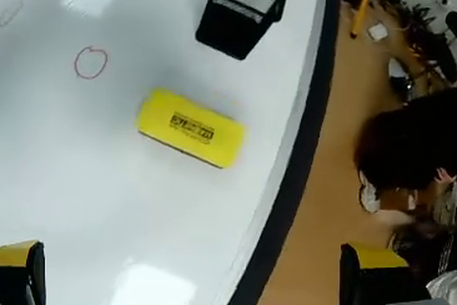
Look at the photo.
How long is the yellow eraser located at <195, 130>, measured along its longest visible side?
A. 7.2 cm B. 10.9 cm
B
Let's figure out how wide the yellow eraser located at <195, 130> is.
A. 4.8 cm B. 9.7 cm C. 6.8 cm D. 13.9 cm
A
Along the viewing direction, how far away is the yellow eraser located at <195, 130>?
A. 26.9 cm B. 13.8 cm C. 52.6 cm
A
